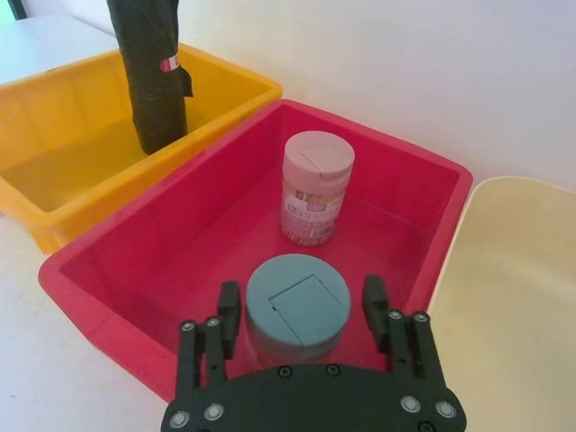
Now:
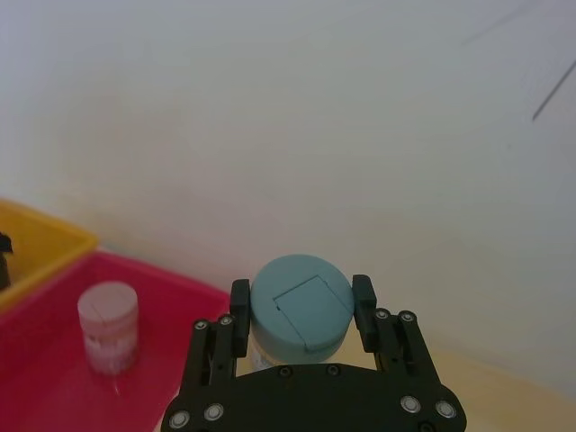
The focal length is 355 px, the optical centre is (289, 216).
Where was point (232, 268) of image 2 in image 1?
[441, 140]
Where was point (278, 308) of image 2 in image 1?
moved
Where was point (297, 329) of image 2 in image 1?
moved
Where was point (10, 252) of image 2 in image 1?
[190, 96]
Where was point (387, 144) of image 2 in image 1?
out of view
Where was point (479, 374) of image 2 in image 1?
out of view
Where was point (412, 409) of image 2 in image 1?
on the gripper
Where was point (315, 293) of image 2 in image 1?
moved
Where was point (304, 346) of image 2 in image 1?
moved
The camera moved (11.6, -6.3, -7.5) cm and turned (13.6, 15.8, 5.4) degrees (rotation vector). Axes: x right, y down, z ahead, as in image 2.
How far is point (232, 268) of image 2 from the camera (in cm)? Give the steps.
In image 1: (441, 140)
Lens distortion: small
Without the rotation = (441, 140) rotated by (-13.6, -15.8, -5.4) degrees = (329, 220)
Parallax in x = 329 - 232 = 97 px
Pixels from centre = 329 - 289 = 40 px
Depth = (focal length * move right - pixels from centre * move ahead) / parallax = (355 * 11.6 - 40 * (-7.5)) / 97 = (4118 - (-300)) / 97 = 4418 / 97 = 45.5 cm
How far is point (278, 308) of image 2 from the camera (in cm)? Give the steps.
In image 1: it moved, so can't triangulate
Depth by eye: about 15.7 cm
